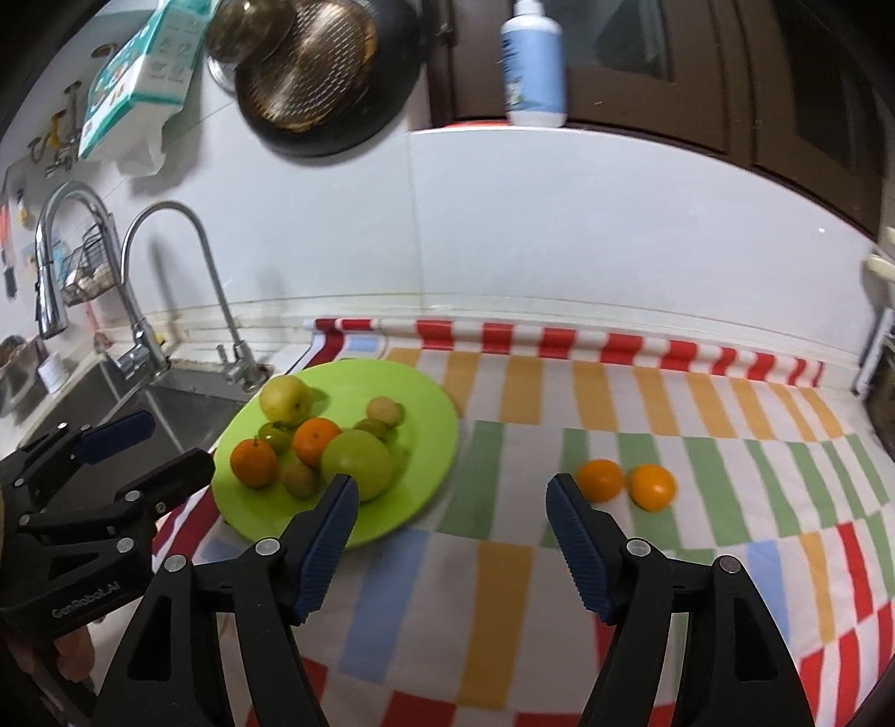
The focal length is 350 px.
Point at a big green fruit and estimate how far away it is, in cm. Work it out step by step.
Position in the image: (356, 453)
Edges: (325, 448), (391, 479)
Apparent size = sqrt((391 - 325)^2 + (479 - 448)^2) = 73 px
True size: about 5.0 cm
Distance from the camera = focal length * true size / apparent size = 350 * 5.0 / 73 = 24.0 cm
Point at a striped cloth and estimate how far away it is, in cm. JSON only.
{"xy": [458, 619], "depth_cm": 16.7}
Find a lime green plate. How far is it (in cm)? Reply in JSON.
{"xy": [424, 443], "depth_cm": 26.8}
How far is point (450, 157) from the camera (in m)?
0.286
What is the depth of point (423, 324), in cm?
37.9
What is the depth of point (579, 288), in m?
0.344
